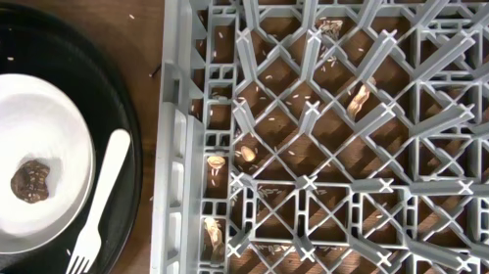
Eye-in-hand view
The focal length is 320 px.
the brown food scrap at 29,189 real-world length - 0.044 m
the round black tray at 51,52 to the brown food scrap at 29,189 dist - 0.153 m
